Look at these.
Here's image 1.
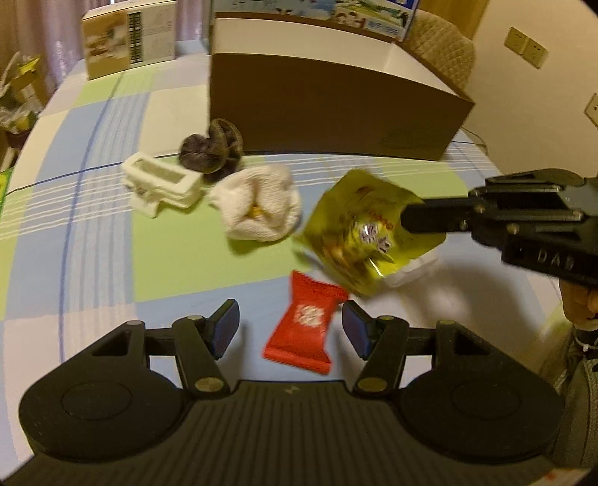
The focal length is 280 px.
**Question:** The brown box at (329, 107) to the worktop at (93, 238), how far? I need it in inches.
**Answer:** That's roughly 10.7in.

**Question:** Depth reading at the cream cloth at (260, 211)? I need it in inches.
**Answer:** I'd estimate 8.6in.

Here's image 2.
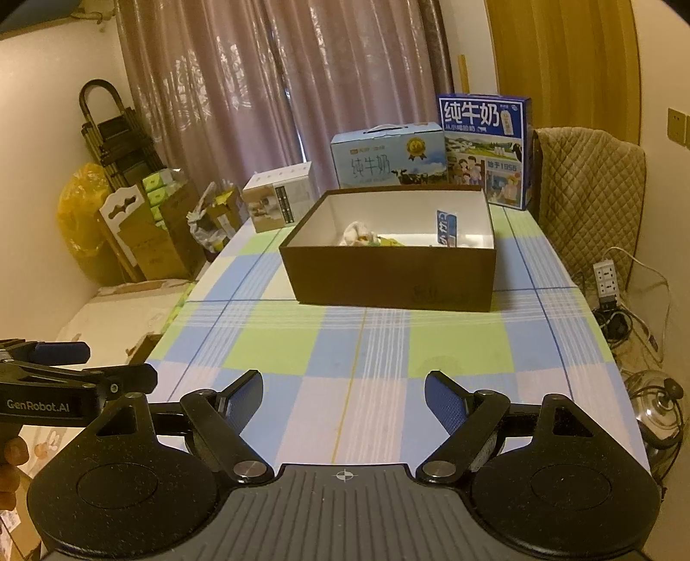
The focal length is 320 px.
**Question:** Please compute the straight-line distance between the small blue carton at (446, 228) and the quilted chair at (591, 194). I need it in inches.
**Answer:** I'd say 21.4in.

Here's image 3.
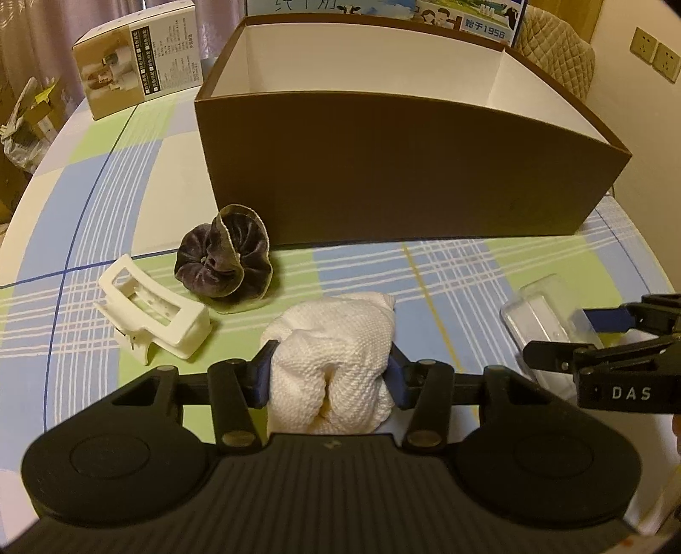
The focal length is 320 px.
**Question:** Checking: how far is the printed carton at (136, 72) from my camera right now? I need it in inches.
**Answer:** Its depth is about 12.3in.

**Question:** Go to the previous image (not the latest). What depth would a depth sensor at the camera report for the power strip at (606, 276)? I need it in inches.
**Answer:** Roughly 29.6in.

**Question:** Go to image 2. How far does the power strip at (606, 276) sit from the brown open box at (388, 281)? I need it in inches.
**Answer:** They're about 30.9in apart.

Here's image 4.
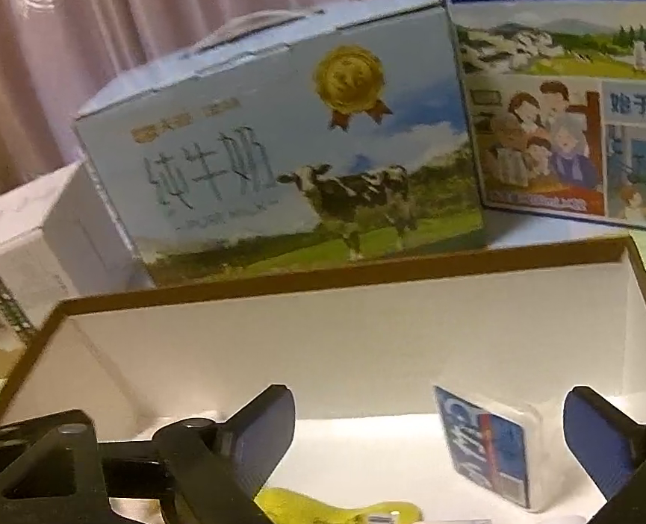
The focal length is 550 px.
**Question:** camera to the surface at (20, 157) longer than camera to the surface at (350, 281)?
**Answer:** Yep

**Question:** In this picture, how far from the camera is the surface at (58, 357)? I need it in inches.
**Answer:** I'd say 13.0in.

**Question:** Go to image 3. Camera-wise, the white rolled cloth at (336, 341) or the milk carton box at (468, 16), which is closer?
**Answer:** The white rolled cloth sits closer.

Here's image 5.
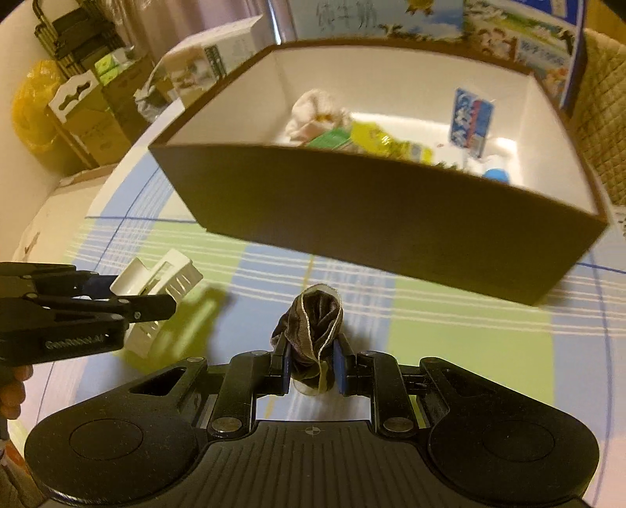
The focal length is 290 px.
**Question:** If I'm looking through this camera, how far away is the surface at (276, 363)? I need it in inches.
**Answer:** That's 3.9in.

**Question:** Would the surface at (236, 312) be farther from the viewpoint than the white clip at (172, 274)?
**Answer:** Yep

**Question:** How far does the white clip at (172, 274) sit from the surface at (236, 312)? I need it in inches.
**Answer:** Roughly 2.6in in a straight line.

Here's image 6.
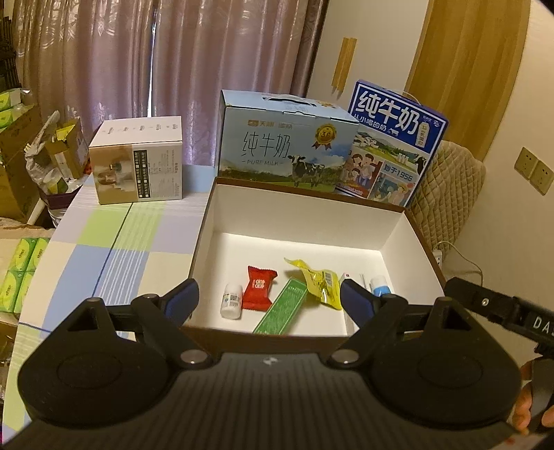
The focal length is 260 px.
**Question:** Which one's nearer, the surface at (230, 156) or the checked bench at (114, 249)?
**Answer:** Going with the checked bench at (114, 249).

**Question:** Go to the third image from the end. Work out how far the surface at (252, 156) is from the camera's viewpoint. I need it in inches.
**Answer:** 15.2in or so.

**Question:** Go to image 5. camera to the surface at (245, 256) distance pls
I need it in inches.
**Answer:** Maybe 10.9in.

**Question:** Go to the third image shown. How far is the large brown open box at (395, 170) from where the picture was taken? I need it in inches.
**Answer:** Close to 7.1in.

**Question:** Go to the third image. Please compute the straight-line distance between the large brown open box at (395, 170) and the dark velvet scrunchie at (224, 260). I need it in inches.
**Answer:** Close to 4.4in.

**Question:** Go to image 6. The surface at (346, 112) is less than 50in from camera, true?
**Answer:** Yep

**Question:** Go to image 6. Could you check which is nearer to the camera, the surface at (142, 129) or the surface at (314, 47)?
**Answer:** the surface at (142, 129)

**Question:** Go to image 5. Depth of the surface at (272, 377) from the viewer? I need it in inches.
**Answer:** The depth is 3.7in.

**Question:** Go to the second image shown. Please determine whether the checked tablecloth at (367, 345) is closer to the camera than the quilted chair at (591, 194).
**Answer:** Yep

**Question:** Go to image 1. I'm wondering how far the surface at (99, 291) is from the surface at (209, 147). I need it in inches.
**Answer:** Straight line: 6.4in.

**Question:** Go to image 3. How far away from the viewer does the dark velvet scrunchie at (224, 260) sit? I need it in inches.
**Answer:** 6.6in, roughly.

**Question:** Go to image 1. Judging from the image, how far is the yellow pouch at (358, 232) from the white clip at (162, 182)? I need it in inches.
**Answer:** Roughly 6.8in in a straight line.

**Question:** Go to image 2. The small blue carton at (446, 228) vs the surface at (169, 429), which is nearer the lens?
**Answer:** The surface at (169, 429), by the look of it.

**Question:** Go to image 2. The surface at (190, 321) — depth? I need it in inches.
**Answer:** About 24.0in.

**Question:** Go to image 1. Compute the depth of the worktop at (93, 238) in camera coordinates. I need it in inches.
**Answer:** Its depth is about 8.3in.

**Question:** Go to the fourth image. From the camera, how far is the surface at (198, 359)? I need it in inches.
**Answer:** 13.3in or so.

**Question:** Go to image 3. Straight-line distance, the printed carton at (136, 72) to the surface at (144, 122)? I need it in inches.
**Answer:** About 3.5in apart.

